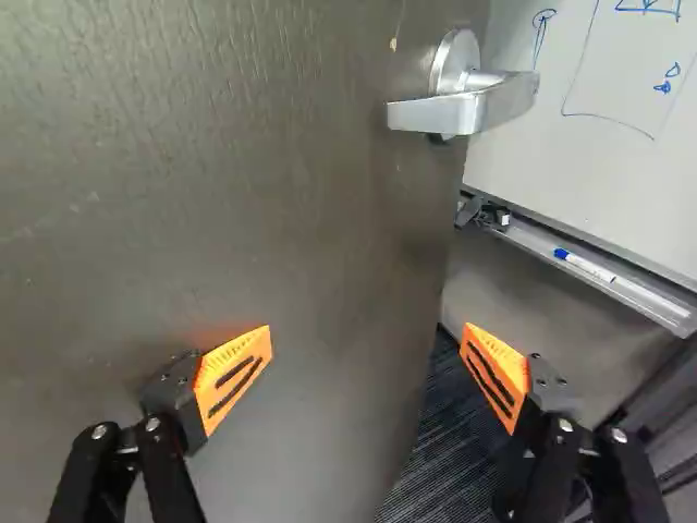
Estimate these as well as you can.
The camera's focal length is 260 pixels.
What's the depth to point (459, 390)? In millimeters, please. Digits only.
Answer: 1055
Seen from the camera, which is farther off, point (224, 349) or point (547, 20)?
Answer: point (547, 20)
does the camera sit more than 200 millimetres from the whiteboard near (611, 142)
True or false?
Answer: true
